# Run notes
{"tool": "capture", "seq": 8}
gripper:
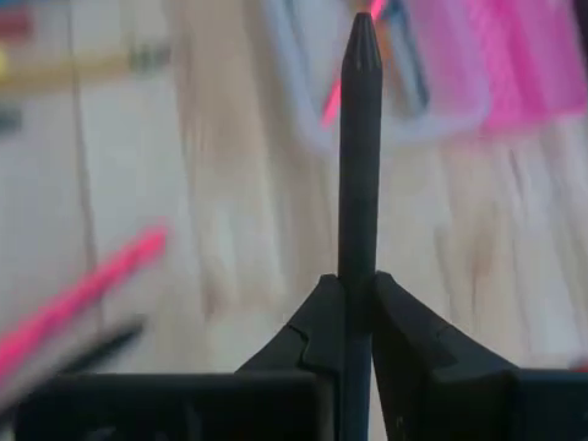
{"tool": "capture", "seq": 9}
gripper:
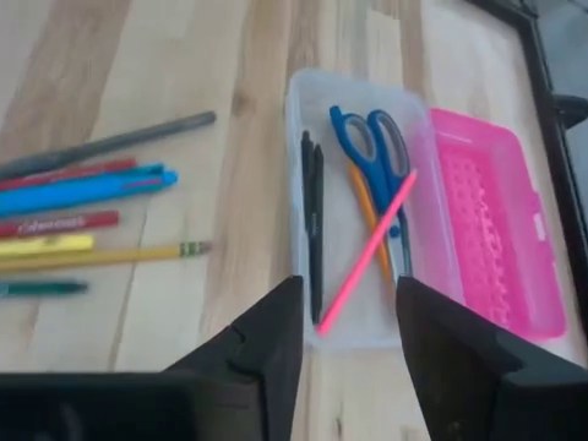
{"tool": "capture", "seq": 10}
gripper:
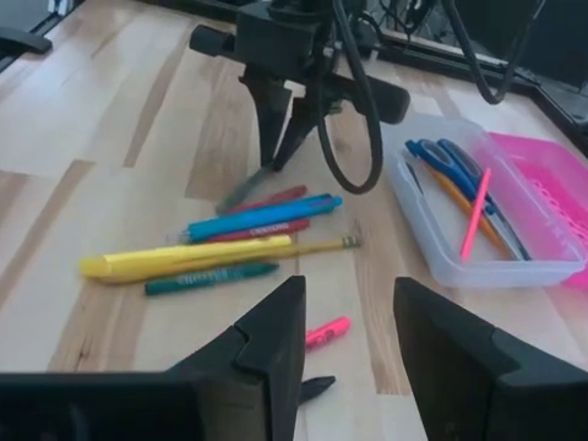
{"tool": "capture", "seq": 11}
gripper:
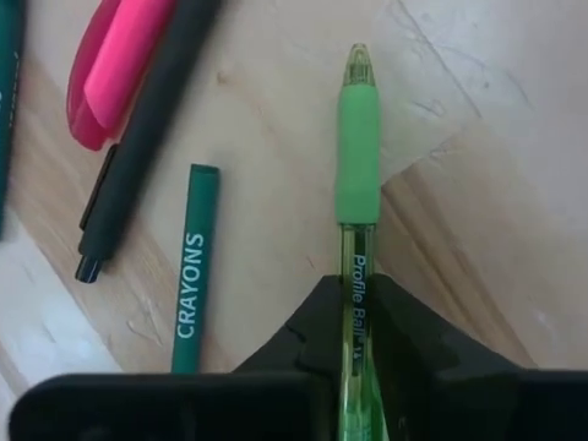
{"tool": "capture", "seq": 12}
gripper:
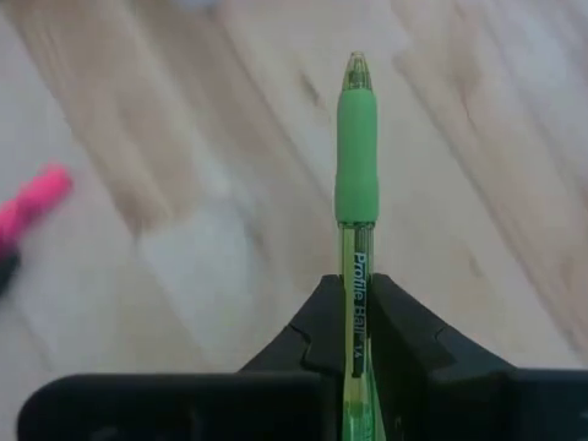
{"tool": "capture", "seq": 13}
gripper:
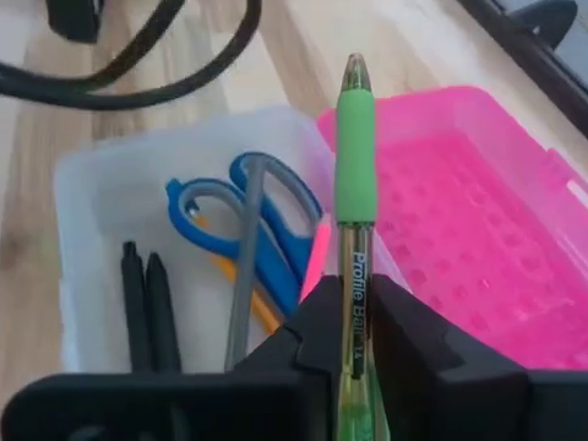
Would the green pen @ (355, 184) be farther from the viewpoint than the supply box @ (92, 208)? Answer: No
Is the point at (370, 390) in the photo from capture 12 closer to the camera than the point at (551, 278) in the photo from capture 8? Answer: Yes
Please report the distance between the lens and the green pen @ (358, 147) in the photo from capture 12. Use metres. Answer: 0.100
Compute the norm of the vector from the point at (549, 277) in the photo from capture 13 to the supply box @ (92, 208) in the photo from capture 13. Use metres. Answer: 0.256
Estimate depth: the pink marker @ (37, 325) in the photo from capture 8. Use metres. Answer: 0.160
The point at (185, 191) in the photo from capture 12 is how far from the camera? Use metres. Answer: 0.166
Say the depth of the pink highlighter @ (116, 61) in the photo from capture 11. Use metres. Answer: 0.105
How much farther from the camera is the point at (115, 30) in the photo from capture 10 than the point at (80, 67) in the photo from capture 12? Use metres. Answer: 0.332
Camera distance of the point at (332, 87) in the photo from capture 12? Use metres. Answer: 0.197
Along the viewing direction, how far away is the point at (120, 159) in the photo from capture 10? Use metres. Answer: 0.329
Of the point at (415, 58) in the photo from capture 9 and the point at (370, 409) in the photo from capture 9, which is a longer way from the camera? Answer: point at (415, 58) in the photo from capture 9
